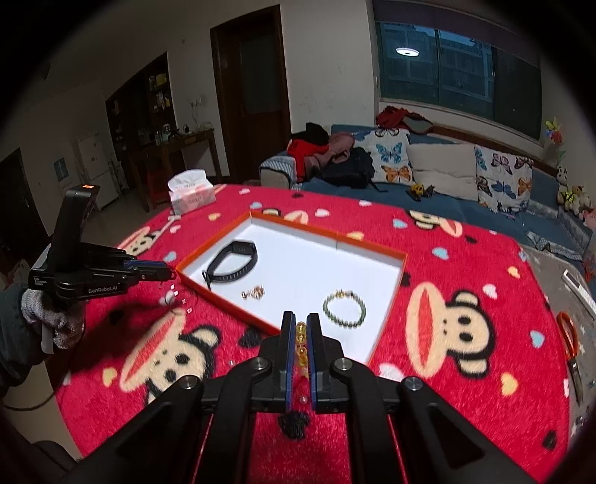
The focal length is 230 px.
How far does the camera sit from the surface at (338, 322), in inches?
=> Depth: 10.5 in.
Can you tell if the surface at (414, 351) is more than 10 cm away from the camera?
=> Yes.
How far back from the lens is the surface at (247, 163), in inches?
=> Roughly 102.7 in.
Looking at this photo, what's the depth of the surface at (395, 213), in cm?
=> I'd say 46.8 cm.
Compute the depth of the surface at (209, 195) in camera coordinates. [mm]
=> 560 mm.
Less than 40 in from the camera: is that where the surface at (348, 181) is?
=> No.
